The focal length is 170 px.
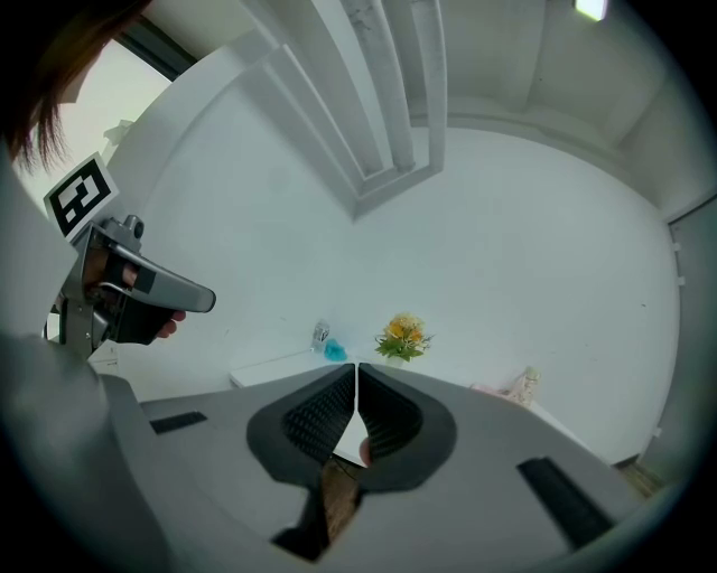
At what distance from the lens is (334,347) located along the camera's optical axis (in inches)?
32.47

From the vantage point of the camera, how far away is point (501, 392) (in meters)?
0.547

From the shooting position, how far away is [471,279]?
0.711 m

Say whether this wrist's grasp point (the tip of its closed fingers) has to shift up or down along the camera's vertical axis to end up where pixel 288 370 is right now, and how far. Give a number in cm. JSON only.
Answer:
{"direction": "down", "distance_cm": 27.3}

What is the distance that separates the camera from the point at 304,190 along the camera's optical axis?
0.579 metres

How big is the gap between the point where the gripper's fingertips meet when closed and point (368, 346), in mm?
784

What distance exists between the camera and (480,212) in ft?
2.434

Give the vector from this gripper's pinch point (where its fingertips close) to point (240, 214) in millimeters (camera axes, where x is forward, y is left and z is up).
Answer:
(291, 327, 250)

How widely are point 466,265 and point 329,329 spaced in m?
0.781

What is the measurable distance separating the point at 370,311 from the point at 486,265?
62.2 centimetres

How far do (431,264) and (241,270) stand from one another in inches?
31.21

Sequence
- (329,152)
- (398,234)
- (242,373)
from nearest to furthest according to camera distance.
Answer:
1. (242,373)
2. (329,152)
3. (398,234)

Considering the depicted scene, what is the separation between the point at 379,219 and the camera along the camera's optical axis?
96.3 centimetres

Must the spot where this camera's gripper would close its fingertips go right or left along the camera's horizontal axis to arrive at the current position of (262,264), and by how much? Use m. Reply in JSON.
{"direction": "left", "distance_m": 0.304}

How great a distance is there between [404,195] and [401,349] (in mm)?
898

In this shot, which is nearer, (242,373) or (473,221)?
(242,373)

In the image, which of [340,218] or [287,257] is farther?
[340,218]

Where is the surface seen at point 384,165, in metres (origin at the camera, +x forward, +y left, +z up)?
(0.900, -0.153, 0.728)

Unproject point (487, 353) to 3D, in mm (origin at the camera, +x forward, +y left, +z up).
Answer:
(615, -569, -305)

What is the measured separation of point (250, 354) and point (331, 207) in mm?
685

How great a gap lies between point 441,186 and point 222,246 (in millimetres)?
1081

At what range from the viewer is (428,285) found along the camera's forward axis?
78.5 cm

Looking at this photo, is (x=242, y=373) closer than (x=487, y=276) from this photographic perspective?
Yes

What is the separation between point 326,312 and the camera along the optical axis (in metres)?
0.863

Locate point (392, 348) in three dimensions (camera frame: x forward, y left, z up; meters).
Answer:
(0.404, -0.083, -0.161)

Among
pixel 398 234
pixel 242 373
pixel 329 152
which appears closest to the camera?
pixel 242 373

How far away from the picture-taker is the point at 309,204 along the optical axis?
622 millimetres
